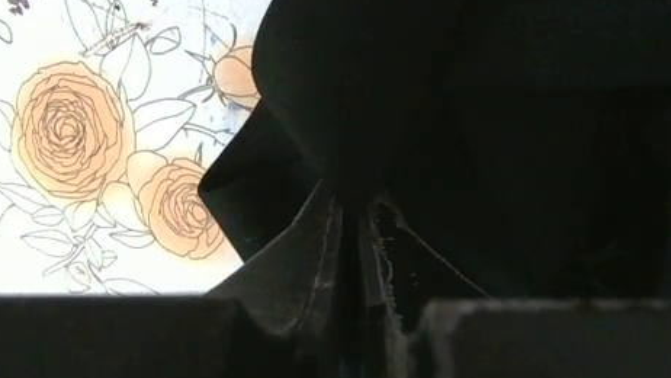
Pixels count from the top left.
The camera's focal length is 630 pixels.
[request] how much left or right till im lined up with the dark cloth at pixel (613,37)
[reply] Measured sideways from the fingers, the position of the dark cloth at pixel (613,37) is 5.6 centimetres to the right.
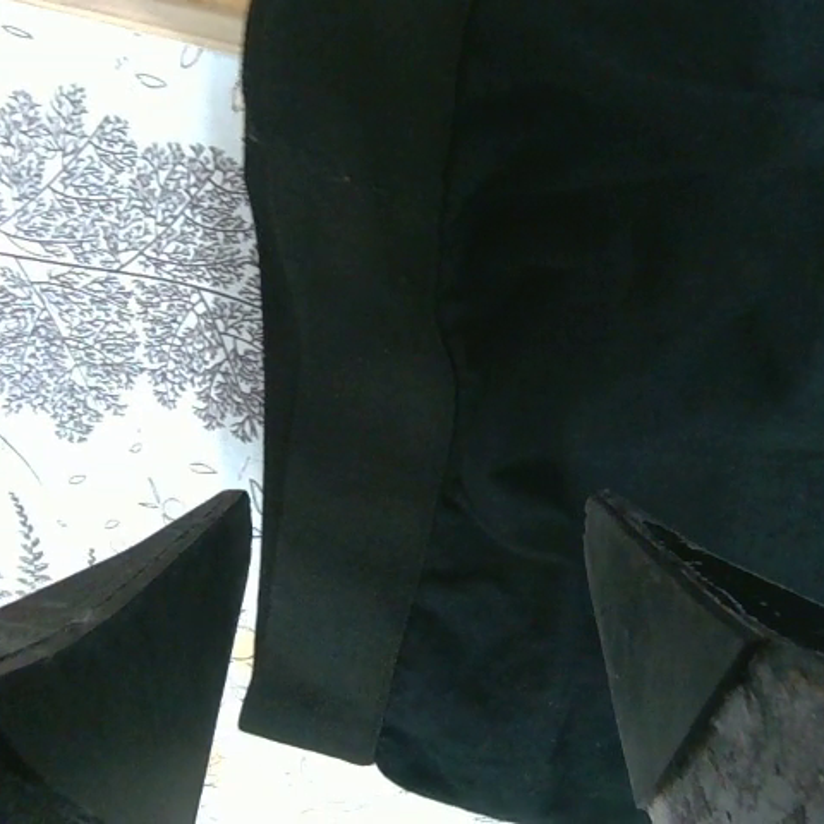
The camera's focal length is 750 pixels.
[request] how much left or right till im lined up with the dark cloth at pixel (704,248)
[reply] Measured sideways from the fingers, the position of the dark cloth at pixel (704,248) is 6.0 centimetres to the right.
